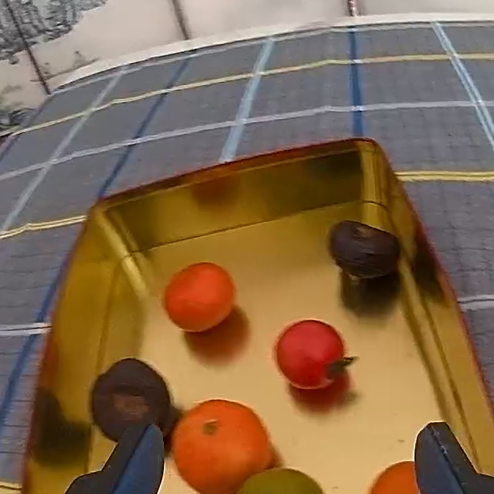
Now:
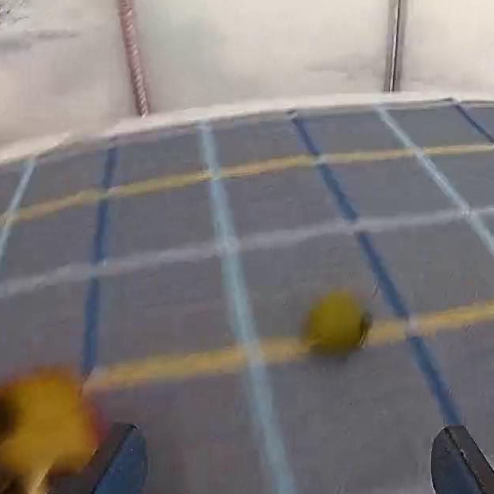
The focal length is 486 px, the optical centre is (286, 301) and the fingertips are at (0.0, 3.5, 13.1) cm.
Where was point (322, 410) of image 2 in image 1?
out of view
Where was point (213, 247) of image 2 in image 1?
[463, 103]
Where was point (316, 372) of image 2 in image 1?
out of view
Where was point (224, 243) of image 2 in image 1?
[471, 101]
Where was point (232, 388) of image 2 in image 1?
out of view
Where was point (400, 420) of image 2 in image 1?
out of view
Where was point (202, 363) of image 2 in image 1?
[469, 177]
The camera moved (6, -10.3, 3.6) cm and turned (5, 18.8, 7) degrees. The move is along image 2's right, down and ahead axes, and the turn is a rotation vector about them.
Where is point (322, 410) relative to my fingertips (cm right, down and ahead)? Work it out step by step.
Match in image 1: out of view, so can't triangulate
Depth by eye ≈ 27.3 cm
Right of the camera = (x - centre x) · depth / focal length = (322 - 286) · 27.3 / 486 = 2.0 cm
Down from the camera = (y - centre y) · depth / focal length = (410 - 301) · 27.3 / 486 = 6.1 cm
From the fingertips = (right, down, depth) - fingertips = (2.0, 6.1, 27.3) - (0.0, 3.5, 13.1) = (2.0, 2.6, 14.2) cm
Is that point where the fingertips would close? no
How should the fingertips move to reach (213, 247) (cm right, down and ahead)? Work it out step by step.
Match in image 1: (463, 103)
Lens distortion: too large to triangulate
Depth by eye ≈ 37.5 cm
Right of the camera = (x - centre x) · depth / focal length = (213 - 286) · 37.5 / 486 = -5.6 cm
Down from the camera = (y - centre y) · depth / focal length = (247 - 301) · 37.5 / 486 = -4.2 cm
From the fingertips = (right, down, depth) - fingertips = (-5.6, -4.2, 37.5) - (0.0, 3.5, 13.1) = (-5.6, -7.7, 24.4) cm
Is that point where the fingertips would close? no
